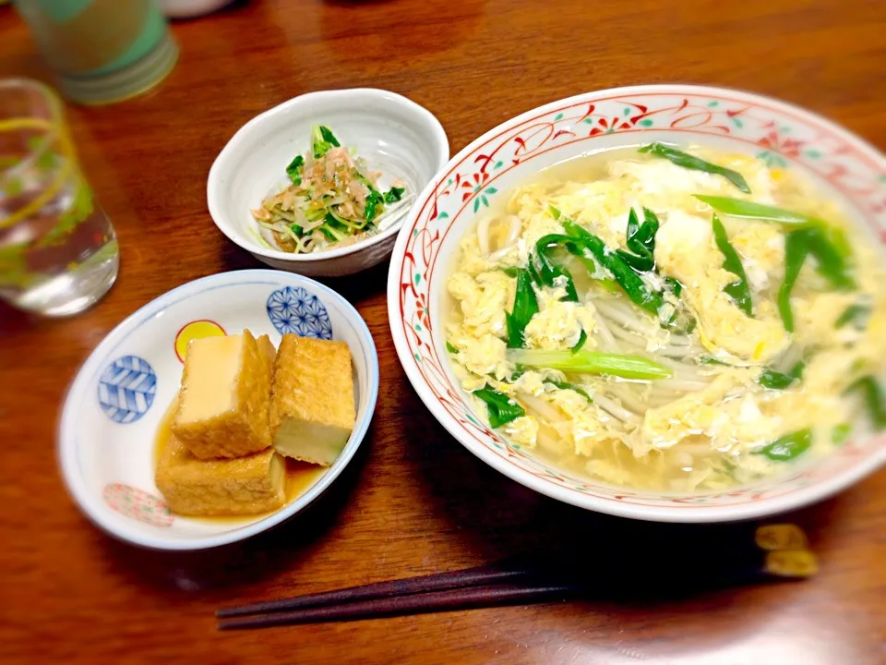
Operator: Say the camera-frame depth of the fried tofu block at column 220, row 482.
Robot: 12in
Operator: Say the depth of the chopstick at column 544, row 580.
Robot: 11in
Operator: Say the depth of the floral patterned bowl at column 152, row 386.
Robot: 14in
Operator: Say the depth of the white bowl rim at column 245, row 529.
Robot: 11in
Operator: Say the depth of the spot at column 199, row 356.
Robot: 12in
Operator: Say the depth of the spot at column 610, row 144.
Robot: 14in
